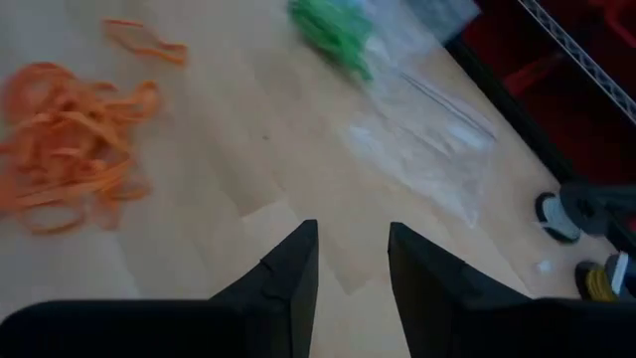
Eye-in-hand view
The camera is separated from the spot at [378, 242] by 295 mm.
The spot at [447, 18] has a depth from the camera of 489 mm.
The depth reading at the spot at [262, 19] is 375 mm.
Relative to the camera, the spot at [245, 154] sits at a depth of 290 mm.
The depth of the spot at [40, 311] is 36 mm.
